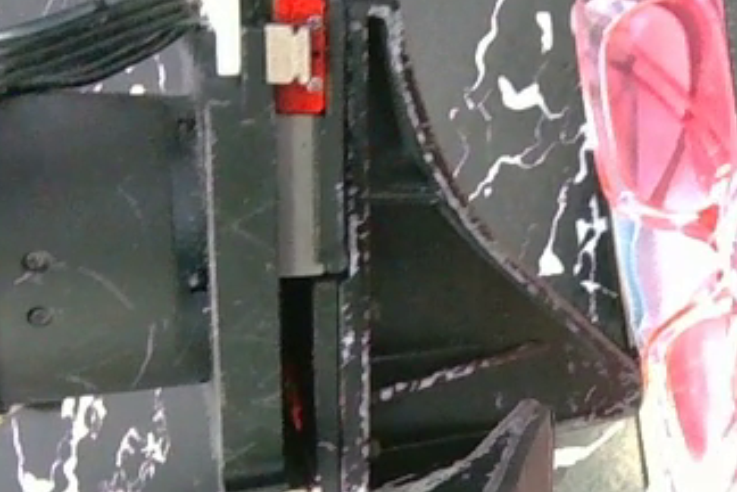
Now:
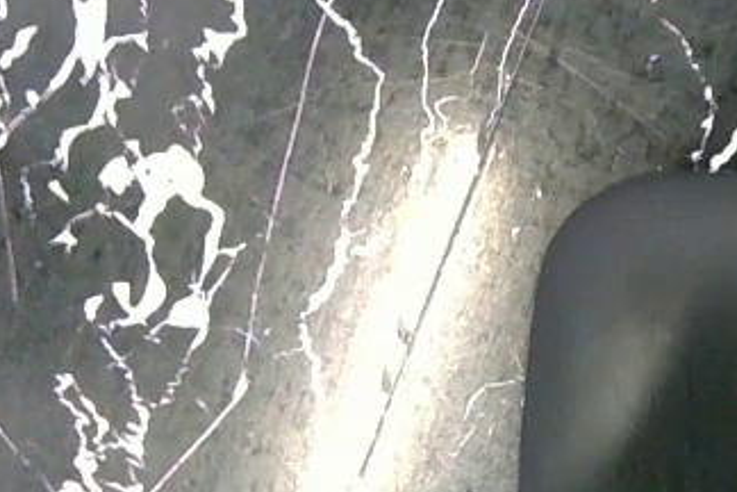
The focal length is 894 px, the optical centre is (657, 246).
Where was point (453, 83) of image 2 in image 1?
out of view
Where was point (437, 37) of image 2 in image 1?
out of view
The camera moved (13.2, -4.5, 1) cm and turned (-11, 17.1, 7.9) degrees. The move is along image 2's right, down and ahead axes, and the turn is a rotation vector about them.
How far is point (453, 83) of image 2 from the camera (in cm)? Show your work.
In image 1: out of view, so can't triangulate
Depth by eye ~ 17.6 cm
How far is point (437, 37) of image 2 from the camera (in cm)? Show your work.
In image 1: out of view, so can't triangulate
Depth by eye ~ 17.4 cm
